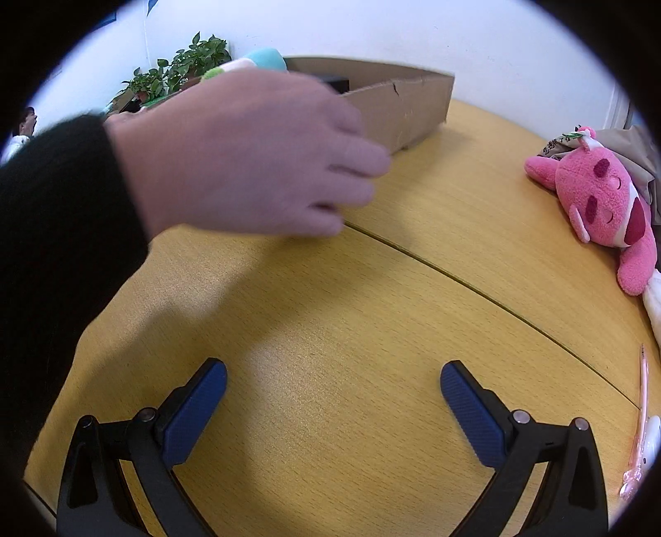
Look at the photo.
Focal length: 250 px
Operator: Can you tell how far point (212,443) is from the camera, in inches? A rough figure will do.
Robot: 4in.
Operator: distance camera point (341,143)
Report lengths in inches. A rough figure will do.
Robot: 4in.
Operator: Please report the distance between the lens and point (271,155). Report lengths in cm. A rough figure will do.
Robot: 9cm.
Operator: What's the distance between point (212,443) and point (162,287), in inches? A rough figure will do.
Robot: 4in.
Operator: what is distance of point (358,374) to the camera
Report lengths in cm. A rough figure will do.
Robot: 12cm.
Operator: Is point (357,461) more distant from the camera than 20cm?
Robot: No.
